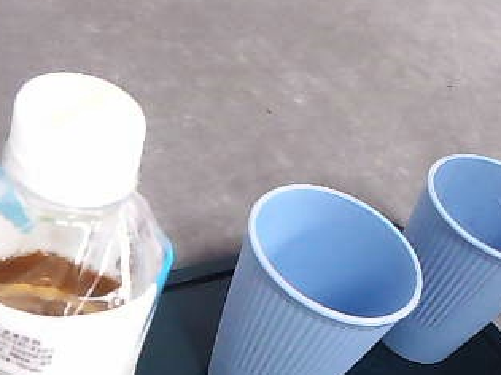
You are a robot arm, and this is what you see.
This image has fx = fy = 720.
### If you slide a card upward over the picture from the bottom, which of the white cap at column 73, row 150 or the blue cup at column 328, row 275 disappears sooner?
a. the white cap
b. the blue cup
b.

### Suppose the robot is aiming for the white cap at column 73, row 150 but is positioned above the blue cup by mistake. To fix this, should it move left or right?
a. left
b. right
a.

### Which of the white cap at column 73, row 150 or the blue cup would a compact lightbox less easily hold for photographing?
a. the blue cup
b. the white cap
a.

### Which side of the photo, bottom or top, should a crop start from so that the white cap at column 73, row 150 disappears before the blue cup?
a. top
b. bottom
a.

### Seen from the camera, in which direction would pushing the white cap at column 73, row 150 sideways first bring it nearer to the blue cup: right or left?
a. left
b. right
b.

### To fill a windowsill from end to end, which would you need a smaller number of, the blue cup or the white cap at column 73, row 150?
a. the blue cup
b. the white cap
a.

